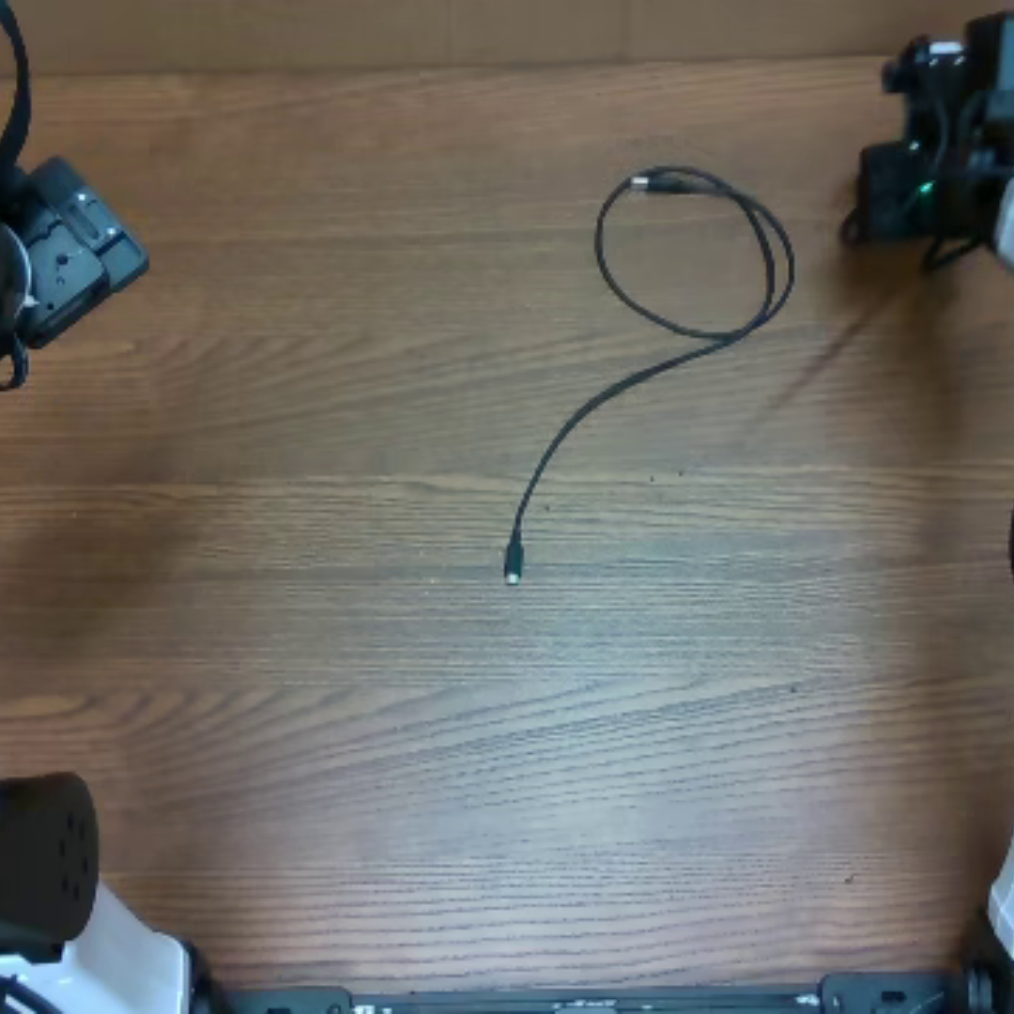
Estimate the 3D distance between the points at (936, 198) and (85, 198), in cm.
55.5
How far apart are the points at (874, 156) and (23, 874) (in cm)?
72.5
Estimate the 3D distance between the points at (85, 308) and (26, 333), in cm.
3.1
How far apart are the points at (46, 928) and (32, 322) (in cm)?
26.7
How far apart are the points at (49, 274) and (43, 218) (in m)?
0.026
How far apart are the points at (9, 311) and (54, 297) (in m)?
0.036
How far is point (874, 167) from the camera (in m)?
0.899
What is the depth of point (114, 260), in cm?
60.4
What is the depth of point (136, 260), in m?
0.605
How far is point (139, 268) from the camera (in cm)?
60.5
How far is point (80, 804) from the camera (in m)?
0.497
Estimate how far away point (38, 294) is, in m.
0.575
